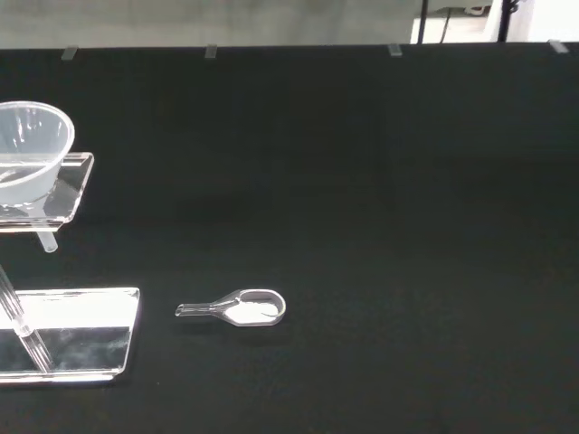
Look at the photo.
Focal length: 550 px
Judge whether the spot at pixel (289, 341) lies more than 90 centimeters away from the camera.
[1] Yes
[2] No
[2]
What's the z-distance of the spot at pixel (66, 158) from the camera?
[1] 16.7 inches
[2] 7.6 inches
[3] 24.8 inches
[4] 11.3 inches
[1]
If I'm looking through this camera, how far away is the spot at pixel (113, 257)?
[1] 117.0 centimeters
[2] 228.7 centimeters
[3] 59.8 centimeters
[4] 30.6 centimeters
[3]
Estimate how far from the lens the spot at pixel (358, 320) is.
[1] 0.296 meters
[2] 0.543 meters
[2]
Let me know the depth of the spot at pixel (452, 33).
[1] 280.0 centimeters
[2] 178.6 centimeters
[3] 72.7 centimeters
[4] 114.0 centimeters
[1]
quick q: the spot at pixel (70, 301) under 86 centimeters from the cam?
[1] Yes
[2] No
[1]
